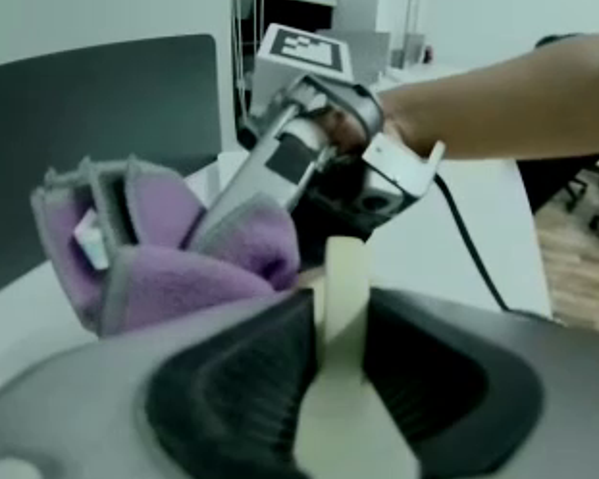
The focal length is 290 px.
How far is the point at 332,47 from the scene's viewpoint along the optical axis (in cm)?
17.3

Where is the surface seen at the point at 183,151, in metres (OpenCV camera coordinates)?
(-0.200, -0.142, 0.465)

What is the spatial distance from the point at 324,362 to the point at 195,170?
47.4 cm

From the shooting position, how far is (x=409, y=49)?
162.6 centimetres

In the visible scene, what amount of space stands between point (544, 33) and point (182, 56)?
2.861 m

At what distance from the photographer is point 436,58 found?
2.105m

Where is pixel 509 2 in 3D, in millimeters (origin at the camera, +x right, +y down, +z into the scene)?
(1771, -1852, 1500)

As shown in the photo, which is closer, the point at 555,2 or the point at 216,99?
the point at 216,99

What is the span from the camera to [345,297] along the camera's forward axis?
11.2 cm

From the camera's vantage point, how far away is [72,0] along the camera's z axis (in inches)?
12.39

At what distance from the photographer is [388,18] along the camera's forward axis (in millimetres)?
1242

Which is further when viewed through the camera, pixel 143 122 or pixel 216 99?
pixel 216 99

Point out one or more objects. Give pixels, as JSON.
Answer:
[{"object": "cloth", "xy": [160, 264]}]

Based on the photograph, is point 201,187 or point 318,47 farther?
point 201,187

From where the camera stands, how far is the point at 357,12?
44.88 inches

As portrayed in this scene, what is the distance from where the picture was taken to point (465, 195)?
0.510m

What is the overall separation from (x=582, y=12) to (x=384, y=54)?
2.097 metres

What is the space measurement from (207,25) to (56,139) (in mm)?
506
